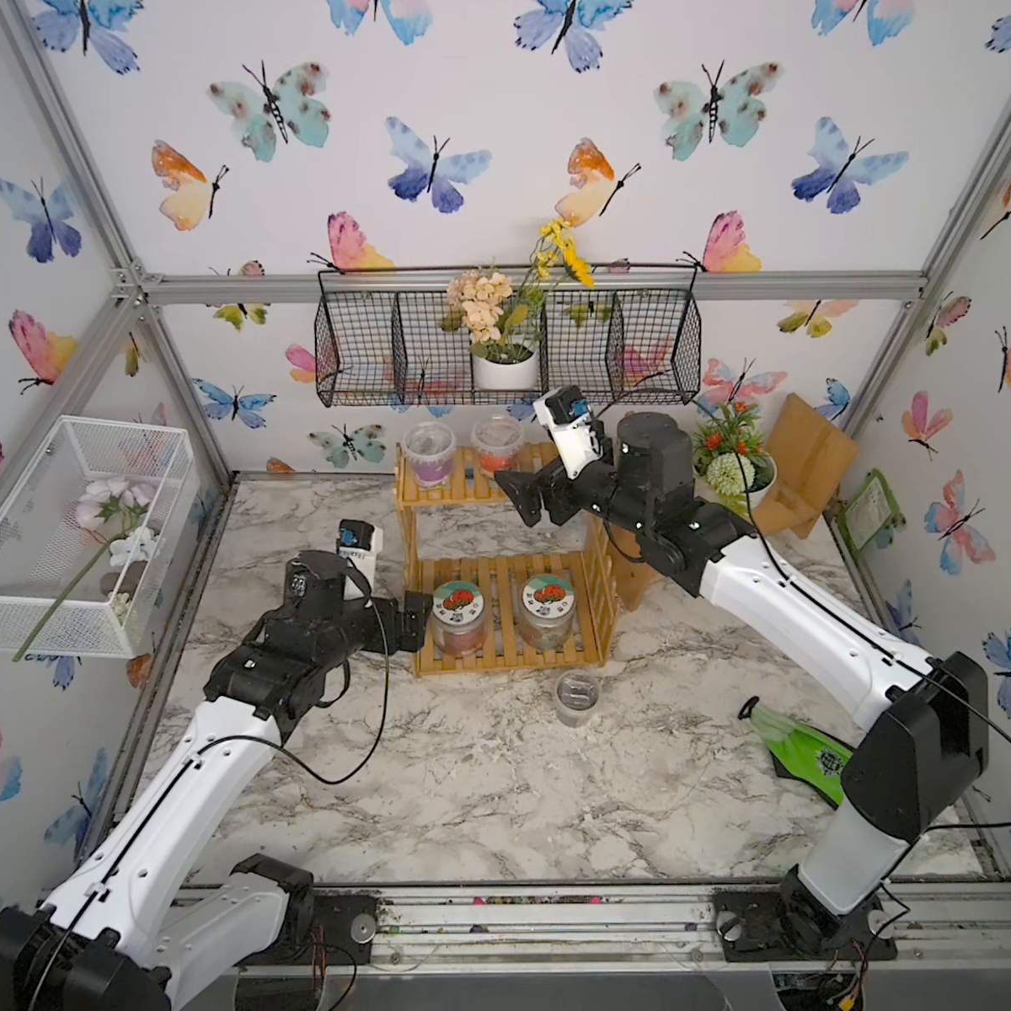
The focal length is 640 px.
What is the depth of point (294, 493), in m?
1.216
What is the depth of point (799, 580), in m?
0.537
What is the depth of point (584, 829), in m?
0.829
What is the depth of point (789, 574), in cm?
54.2
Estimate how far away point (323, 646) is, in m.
0.614
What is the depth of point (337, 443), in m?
1.220
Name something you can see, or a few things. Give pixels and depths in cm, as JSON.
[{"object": "purple seed plastic jar", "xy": [430, 446], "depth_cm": 79.9}, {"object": "red seed plastic jar", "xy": [495, 441], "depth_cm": 80.2}, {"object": "dark seed plastic jar", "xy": [577, 692], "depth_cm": 88.8}, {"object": "bamboo two-tier shelf", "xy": [543, 610], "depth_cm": 91.9}, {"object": "pink artificial flower stem", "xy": [114, 507], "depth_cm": 75.8}, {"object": "white pot peach flowers", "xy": [503, 321], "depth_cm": 87.8}]
